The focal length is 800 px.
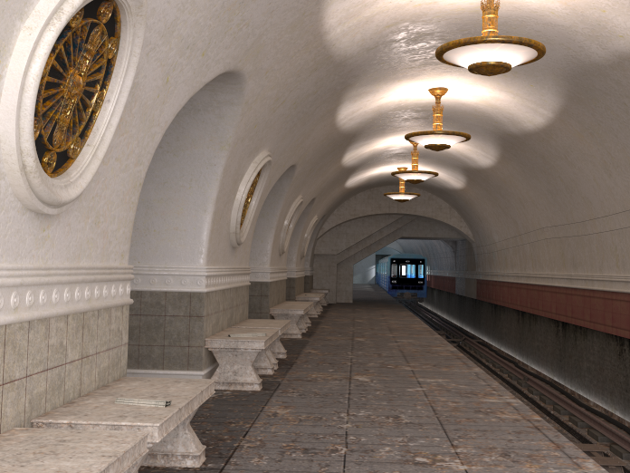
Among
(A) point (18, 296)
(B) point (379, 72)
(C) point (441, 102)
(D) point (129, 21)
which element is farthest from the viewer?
(C) point (441, 102)

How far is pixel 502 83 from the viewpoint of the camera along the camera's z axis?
1131 cm

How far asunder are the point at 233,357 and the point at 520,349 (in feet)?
44.9

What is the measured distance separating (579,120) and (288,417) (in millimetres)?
6609

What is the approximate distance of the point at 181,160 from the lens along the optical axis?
7912mm

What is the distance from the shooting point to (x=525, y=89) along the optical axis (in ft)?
36.7

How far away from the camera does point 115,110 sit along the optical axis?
428 cm

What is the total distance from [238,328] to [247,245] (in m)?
1.75

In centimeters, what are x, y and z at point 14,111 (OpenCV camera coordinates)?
(-120, -50, 322)

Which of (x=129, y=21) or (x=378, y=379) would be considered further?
(x=378, y=379)

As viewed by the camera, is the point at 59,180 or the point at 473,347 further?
the point at 473,347

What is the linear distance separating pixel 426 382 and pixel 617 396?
17.4ft

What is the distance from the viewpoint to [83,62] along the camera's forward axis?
12.4 feet

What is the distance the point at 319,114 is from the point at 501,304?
13.2 metres

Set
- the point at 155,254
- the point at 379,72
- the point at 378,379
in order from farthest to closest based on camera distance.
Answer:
1. the point at 379,72
2. the point at 378,379
3. the point at 155,254

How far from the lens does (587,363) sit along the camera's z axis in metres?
14.4

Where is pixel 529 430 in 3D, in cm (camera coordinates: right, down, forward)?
(170, 153, 637)

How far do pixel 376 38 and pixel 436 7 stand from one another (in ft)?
2.70

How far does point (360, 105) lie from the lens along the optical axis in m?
12.1

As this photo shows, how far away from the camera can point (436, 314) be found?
4075cm

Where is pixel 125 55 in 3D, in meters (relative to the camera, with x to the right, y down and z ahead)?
(-0.98, -0.94, 4.15)

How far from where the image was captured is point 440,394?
8.11 metres

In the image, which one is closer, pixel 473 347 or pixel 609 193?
pixel 609 193
